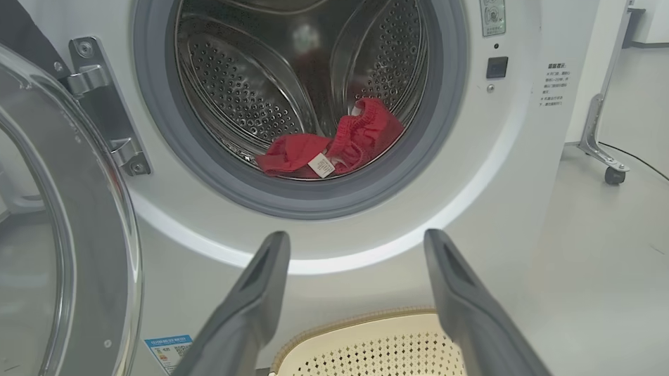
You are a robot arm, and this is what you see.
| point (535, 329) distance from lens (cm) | 57 |
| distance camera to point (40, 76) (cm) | 17 |
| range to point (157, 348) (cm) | 47 |
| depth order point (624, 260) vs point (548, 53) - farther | point (624, 260) |
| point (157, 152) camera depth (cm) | 35 |
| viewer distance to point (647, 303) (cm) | 59 |
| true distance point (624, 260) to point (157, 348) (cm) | 88 |
